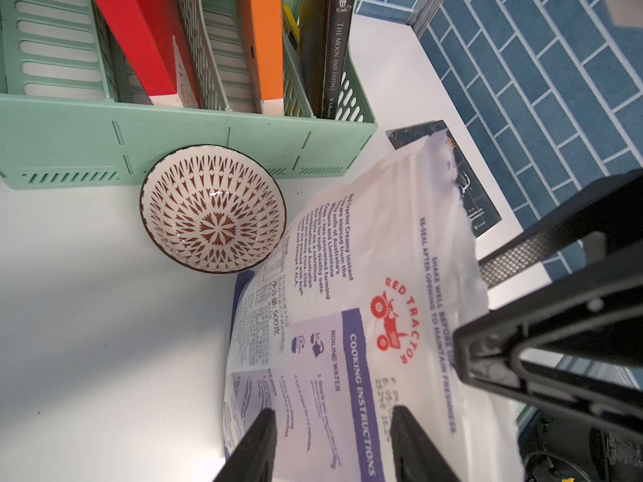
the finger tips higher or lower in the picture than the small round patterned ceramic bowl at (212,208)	lower
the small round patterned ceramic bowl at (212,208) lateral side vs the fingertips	left
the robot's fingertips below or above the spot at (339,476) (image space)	above
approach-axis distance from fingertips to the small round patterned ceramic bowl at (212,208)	20.1 centimeters
